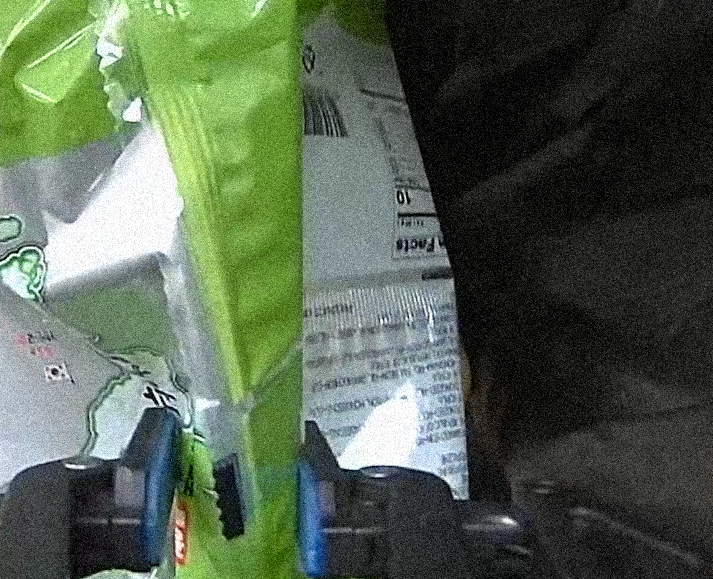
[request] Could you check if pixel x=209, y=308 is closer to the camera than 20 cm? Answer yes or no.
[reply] yes
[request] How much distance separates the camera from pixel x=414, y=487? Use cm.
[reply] 9.1 cm
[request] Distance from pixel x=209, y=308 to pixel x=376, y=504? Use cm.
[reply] 3.5 cm
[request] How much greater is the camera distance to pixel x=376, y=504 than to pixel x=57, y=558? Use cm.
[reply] 2.3 cm
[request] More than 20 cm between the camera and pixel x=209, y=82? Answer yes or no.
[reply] no
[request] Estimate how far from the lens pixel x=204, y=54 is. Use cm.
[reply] 10.1 cm
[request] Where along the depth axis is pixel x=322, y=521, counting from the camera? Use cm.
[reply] 9.1 cm
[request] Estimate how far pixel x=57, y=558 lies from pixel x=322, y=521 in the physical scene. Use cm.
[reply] 3.3 cm
